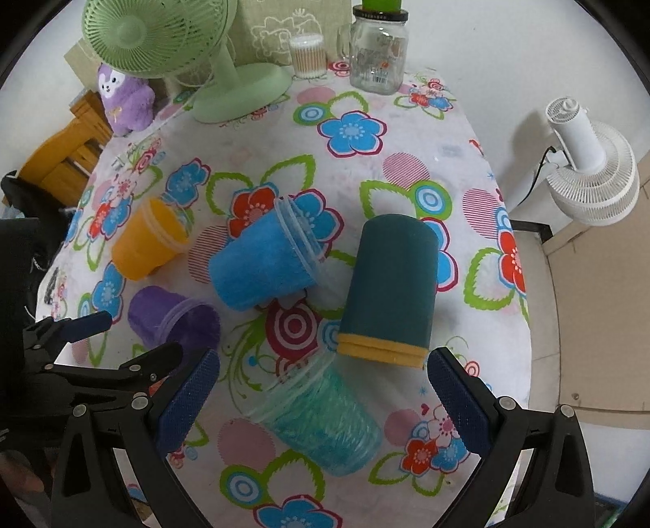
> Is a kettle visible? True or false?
false
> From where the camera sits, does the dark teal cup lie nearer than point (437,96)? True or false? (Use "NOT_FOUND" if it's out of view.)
true
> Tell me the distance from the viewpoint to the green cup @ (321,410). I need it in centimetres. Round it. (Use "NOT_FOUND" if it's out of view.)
13 cm
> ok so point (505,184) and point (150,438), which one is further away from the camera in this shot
point (505,184)
